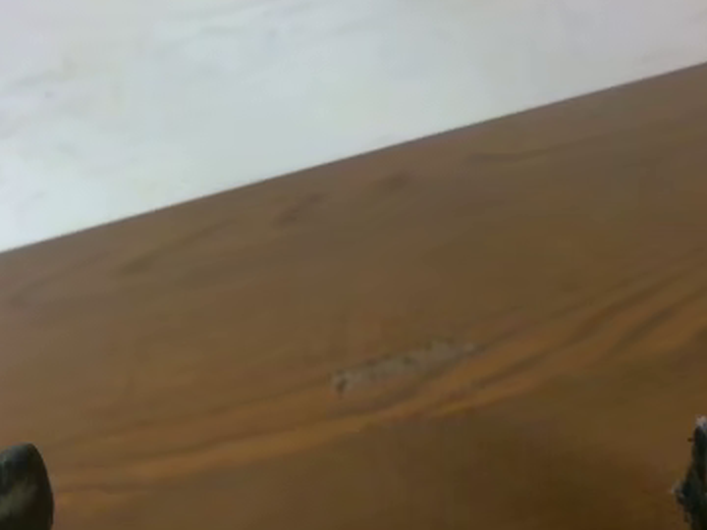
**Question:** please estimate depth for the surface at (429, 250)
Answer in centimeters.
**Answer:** 43.9

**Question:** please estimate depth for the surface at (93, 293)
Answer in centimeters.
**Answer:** 48.8

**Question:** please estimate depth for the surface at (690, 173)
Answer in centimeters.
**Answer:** 44.9

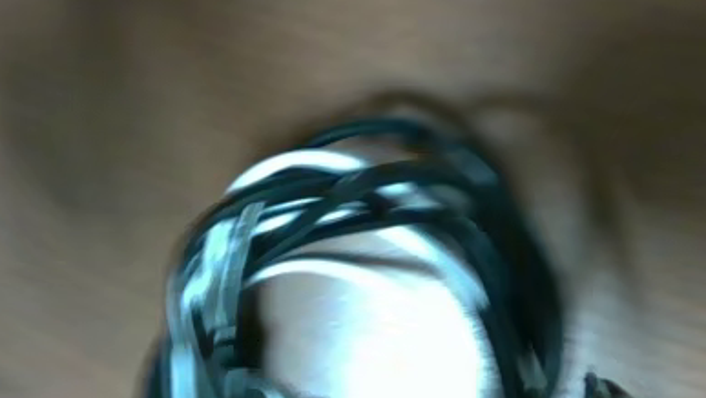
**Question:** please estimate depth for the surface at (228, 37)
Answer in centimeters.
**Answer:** 16.8

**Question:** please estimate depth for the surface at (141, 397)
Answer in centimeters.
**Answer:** 19.0

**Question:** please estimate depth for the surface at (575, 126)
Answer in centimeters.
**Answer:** 13.7

